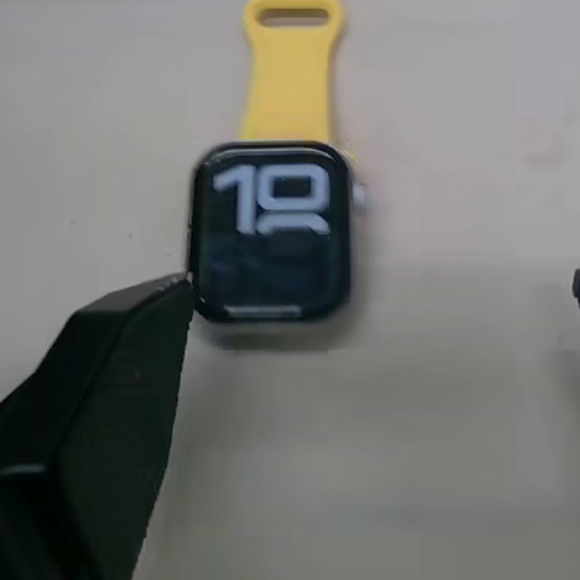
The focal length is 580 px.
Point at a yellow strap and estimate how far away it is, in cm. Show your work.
Location: (290, 82)
Edges: (249, 38), (335, 40)
Span in the image = √((335 - 249)² + (40 - 38)²) = 86 px
True span ≈ 2.3 cm
Depth = focal length × true span / span in the image = 580 × 2.3 / 86 = 15.5 cm
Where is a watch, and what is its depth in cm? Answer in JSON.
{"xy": [271, 192], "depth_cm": 11.2}
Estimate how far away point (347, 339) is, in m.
0.115
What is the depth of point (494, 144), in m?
0.141
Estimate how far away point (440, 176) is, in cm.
13.6
